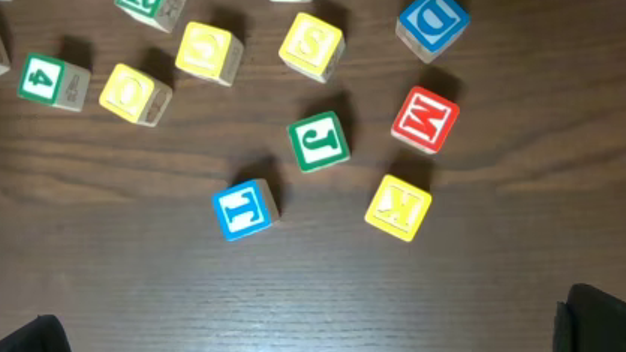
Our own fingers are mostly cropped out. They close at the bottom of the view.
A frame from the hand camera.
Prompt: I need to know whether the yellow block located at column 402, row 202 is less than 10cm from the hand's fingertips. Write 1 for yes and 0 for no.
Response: 0

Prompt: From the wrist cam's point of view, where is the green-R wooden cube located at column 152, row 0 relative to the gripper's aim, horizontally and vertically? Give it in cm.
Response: 9.5cm left; 3.8cm up

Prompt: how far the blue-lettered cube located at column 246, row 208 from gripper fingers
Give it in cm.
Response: Roughly 20.3cm

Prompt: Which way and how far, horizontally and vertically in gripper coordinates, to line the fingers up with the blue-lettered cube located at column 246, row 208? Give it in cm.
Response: 3.3cm left; 7.6cm down

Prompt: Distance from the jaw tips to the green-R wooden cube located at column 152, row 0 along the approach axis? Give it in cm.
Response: Roughly 25.0cm

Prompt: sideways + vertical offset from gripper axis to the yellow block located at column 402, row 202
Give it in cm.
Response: 5.8cm right; 6.6cm down

